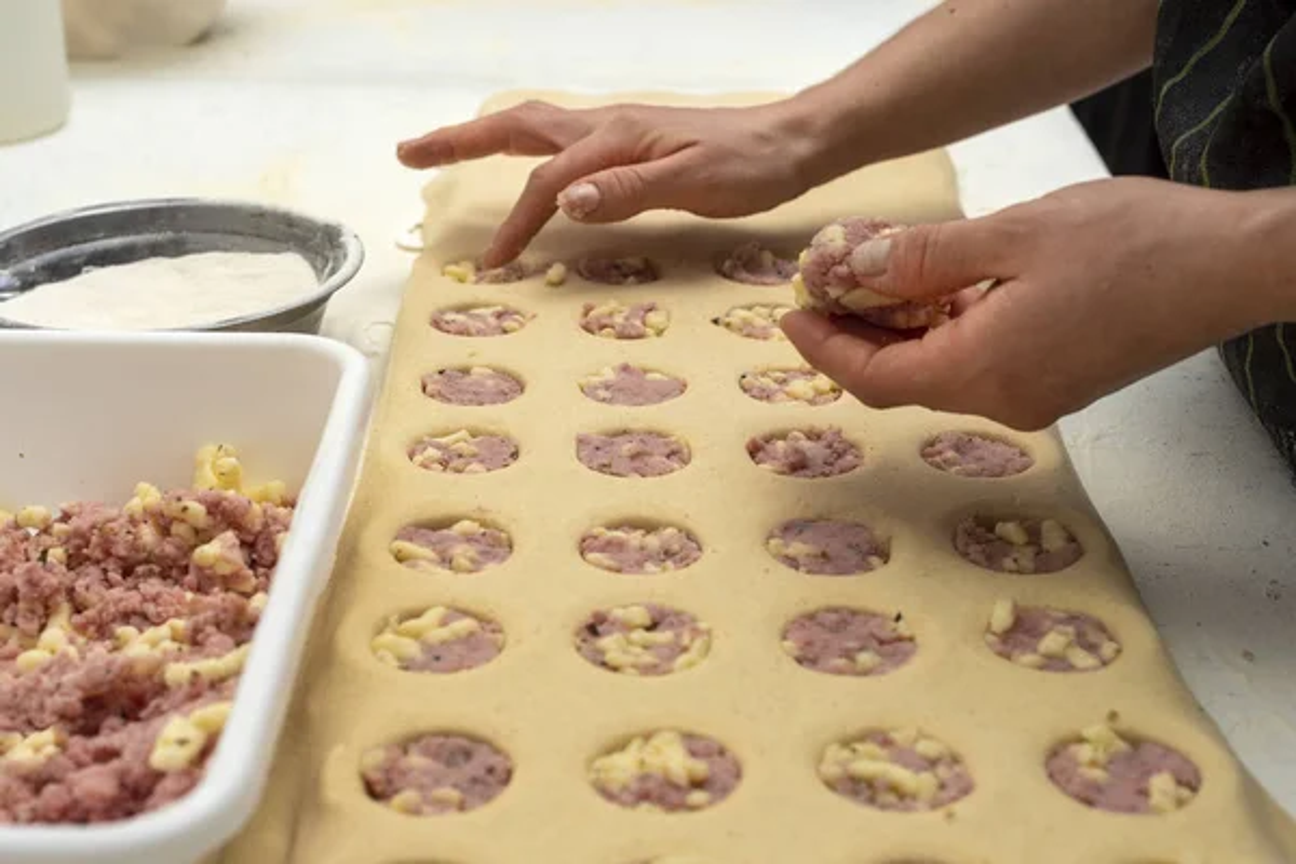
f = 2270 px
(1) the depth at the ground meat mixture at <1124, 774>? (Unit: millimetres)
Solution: around 640 millimetres
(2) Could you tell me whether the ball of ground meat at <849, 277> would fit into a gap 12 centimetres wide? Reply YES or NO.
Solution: YES
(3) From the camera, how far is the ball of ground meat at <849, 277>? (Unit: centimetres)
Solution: around 74.3 centimetres
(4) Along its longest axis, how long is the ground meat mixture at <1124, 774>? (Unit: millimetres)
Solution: around 43 millimetres
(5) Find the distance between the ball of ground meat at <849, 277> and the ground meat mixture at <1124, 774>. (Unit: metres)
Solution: around 0.192 metres
